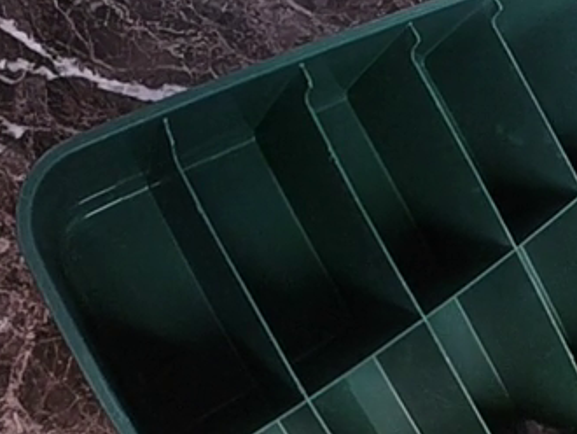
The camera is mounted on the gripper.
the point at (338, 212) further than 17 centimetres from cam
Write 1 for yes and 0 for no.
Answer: 1
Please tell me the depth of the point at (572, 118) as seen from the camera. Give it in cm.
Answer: About 32.9 centimetres.
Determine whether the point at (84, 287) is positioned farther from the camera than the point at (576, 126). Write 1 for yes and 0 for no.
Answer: 0
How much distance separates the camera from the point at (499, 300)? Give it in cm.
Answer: About 28.6 centimetres.
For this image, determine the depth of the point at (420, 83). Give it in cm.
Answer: About 26.2 centimetres.
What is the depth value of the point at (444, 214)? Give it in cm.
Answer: About 29.2 centimetres.
